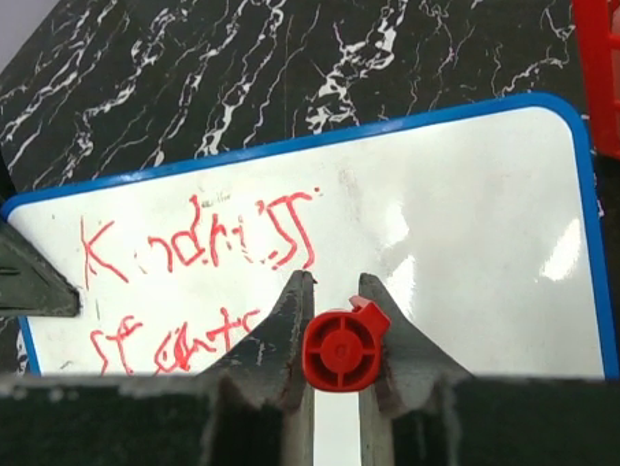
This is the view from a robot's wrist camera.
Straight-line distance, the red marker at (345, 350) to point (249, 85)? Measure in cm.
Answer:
My estimate is 45.4 centimetres.
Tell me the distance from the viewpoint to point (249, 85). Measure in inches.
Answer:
It's about 20.2 inches away.
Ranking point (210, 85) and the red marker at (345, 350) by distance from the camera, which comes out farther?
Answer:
Point (210, 85), by depth.
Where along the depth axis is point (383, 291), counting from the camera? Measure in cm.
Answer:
I'd say 12.8 centimetres.
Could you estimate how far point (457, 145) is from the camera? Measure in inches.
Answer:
Looks like 8.4 inches.
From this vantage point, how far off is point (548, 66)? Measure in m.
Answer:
Point (548, 66) sits about 0.395 metres away.
